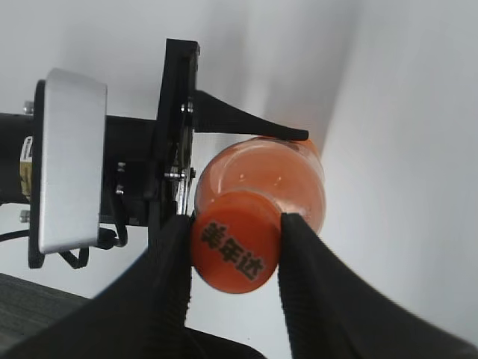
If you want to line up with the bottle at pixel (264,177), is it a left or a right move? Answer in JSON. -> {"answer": "right"}
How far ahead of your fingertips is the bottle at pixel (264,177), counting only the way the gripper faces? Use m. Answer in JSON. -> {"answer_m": 0.035}
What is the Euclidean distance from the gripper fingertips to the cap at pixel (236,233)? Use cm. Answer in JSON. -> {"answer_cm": 0.9}
